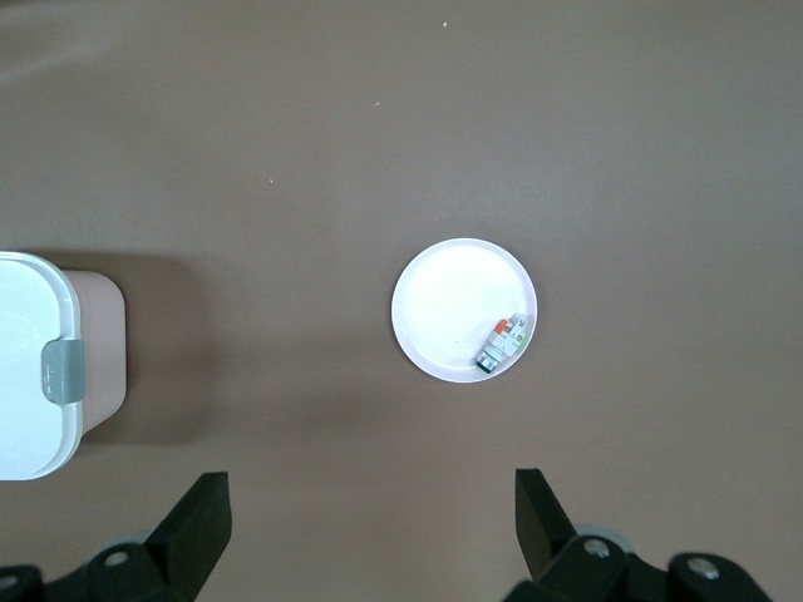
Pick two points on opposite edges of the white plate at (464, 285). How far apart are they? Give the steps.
Physical size ≈ 18.3 cm
Opposite edges: (392, 310), (536, 310)
Size in pixels = 536 - 392 = 144 px
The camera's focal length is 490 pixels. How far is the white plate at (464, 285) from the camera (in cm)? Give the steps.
Depth = focal length × physical size / size in pixels = 490 × 18.3 / 144 = 62.3 cm
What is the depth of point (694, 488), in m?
0.648
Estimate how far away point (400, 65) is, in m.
0.609
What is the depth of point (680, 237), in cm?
62.1
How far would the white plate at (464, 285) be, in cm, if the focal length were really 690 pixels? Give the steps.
Depth = focal length × physical size / size in pixels = 690 × 18.3 / 144 = 87.7 cm
